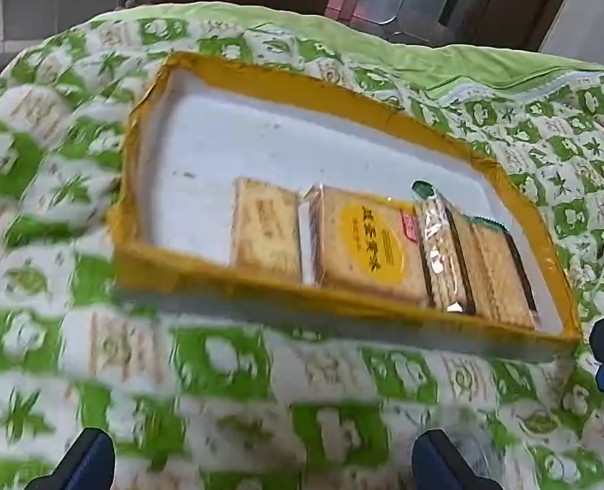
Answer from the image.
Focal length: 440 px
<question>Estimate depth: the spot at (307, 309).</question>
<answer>0.191 metres</answer>
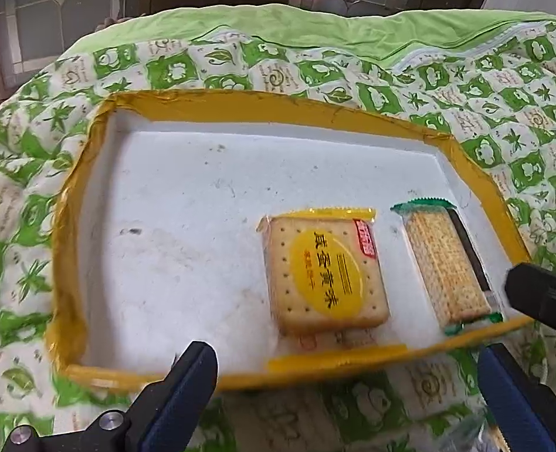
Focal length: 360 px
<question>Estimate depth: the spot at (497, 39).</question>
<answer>0.396 metres</answer>
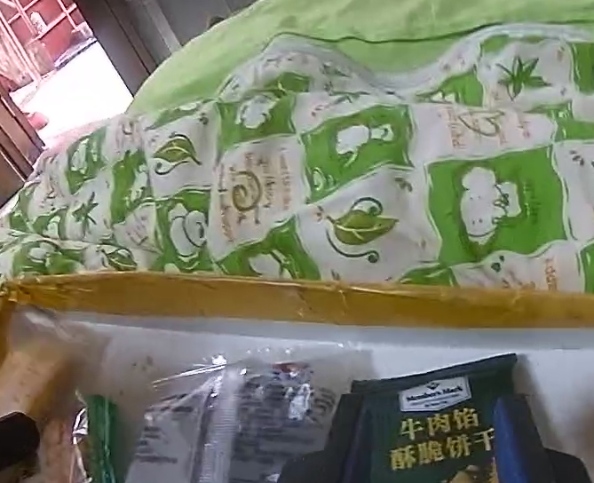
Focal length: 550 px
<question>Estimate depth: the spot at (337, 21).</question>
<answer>0.352 metres</answer>
